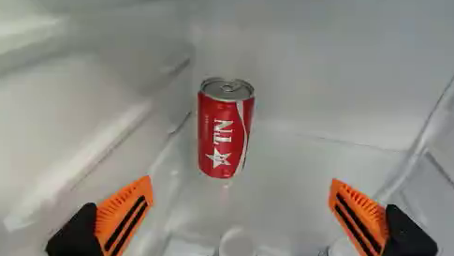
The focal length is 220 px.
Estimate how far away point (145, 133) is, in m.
0.236
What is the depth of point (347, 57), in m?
0.305
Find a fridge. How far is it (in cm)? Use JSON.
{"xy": [375, 21], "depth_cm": 27.9}
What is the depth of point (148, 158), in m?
0.251
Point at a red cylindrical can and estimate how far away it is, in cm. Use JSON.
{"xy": [226, 100], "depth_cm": 20.4}
